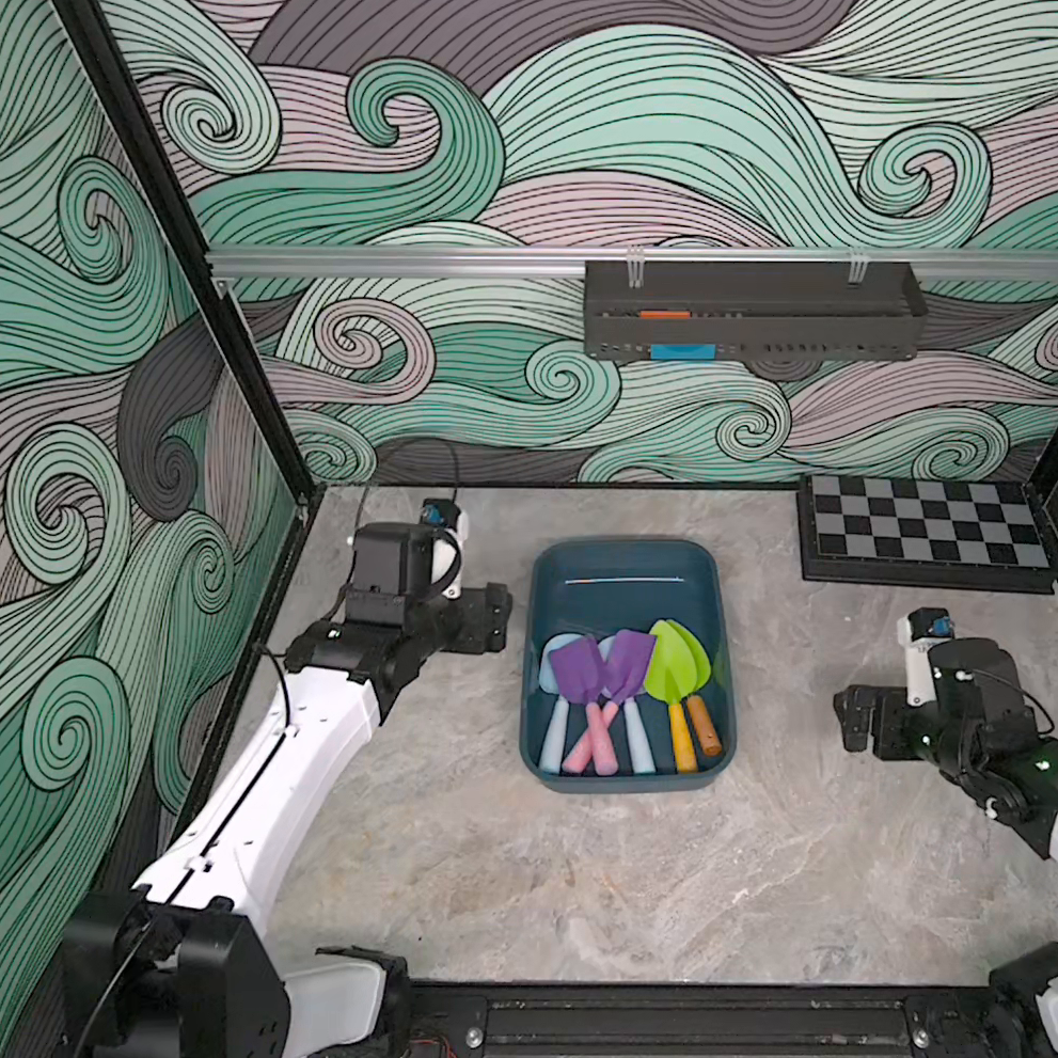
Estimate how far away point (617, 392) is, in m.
1.156
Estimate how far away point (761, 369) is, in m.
1.126
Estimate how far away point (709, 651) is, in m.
1.017
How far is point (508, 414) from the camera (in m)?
1.192
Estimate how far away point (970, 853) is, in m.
0.867
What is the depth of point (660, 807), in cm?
90.0
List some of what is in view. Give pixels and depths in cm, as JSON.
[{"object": "green shovel wooden handle", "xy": [696, 648], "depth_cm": 102.2}, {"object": "black folding chessboard", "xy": [962, 532], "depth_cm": 112.5}]
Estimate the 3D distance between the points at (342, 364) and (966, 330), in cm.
87.8
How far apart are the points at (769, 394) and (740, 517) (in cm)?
19.0
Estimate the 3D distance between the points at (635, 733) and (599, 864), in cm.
15.3
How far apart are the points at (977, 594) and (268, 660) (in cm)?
98.2
